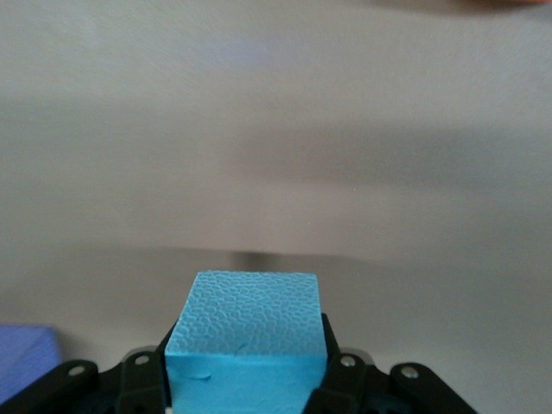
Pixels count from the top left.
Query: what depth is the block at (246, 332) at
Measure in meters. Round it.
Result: approx. 0.13 m
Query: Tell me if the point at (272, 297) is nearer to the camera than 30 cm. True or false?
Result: true
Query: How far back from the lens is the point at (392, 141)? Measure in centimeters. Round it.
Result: approx. 18 cm
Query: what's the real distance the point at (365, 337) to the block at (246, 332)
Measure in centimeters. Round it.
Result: approx. 13 cm
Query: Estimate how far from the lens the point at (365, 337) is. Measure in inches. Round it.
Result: approx. 9 in
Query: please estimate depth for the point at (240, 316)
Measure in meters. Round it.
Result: approx. 0.14 m
